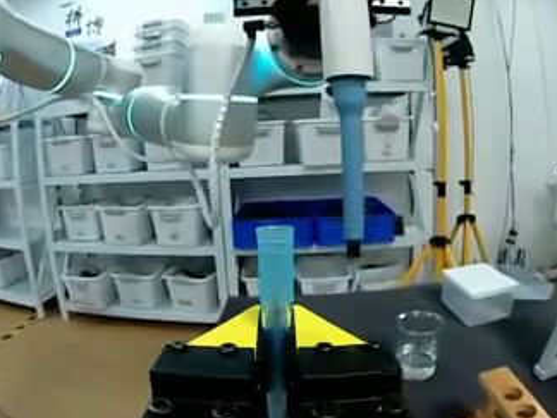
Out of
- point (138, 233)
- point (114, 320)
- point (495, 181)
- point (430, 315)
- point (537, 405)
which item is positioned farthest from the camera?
point (495, 181)

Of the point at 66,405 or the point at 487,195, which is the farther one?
the point at 487,195

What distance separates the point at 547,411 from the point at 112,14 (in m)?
3.033

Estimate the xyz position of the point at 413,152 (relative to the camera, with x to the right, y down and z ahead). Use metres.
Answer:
(0.876, -0.358, 2.219)

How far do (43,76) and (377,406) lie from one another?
0.623m

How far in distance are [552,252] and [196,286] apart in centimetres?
277.9

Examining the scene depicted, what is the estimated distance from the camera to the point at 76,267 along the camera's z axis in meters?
2.250

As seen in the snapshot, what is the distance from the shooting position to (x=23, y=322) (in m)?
1.972

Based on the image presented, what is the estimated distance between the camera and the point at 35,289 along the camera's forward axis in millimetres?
2065

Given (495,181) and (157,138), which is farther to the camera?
(495,181)

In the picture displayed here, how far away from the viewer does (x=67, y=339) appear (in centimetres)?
184.4

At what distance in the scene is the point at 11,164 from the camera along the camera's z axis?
6.467 feet

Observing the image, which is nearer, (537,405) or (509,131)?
(537,405)

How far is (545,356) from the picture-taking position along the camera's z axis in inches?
14.30

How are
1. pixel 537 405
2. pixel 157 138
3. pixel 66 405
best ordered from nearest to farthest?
pixel 537 405 < pixel 157 138 < pixel 66 405

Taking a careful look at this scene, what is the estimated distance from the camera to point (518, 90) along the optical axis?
2.205 metres

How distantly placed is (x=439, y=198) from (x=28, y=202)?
9.424 feet

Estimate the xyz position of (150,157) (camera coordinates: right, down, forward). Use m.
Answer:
(-0.709, -0.278, 1.906)

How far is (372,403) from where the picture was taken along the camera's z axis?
0.075m

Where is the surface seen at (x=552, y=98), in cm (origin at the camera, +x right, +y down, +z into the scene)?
(221.0, -82.7, 219.8)

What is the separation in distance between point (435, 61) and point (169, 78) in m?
1.422

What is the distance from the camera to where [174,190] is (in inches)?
93.35

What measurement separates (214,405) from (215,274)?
2041 mm
